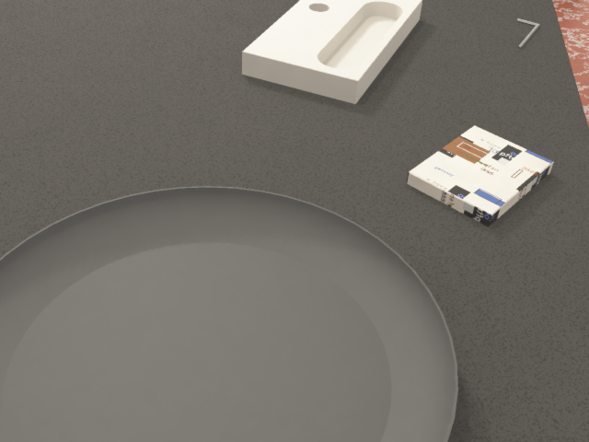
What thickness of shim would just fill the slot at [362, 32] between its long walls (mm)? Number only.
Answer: 42
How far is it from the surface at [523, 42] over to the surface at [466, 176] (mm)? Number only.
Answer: 275
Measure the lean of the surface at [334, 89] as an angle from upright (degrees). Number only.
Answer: 0
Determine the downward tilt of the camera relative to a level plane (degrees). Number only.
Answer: 40
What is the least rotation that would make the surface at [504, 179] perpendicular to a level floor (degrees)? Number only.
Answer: 90
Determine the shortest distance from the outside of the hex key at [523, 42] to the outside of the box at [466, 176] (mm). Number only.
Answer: 189
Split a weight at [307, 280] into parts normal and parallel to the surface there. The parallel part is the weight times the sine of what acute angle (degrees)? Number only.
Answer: 0
